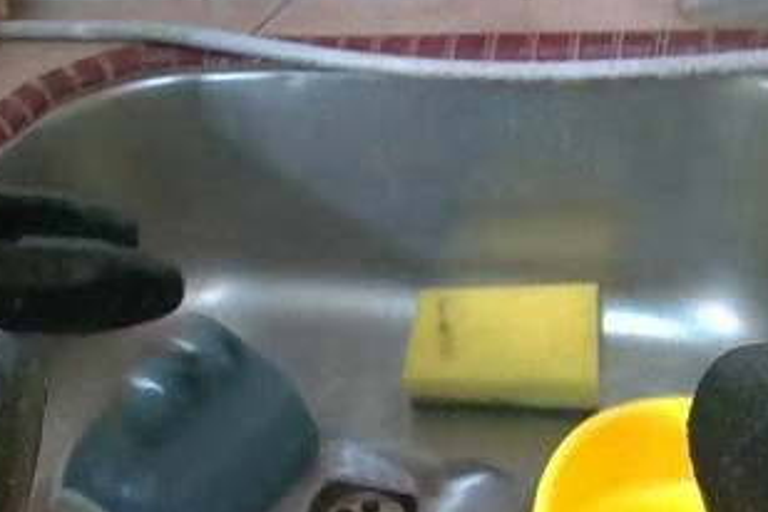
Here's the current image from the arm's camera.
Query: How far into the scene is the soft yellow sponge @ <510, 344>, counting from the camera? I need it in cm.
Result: 49.9 cm
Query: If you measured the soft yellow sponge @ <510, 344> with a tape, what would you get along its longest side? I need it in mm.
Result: 93 mm
